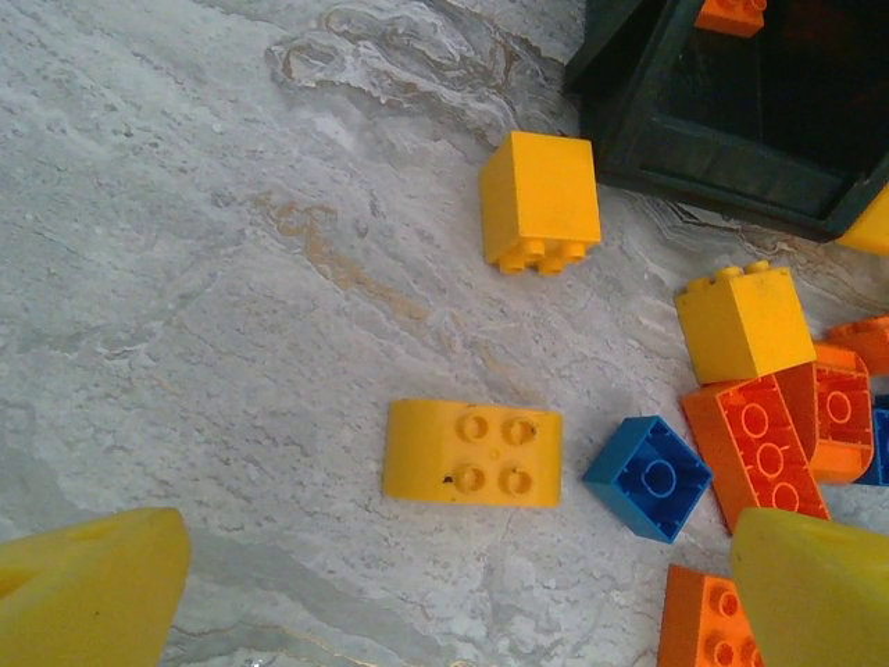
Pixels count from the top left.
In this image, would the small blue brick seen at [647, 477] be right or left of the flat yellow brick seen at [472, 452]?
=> Right.
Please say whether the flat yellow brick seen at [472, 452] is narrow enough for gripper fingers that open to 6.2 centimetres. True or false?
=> True.
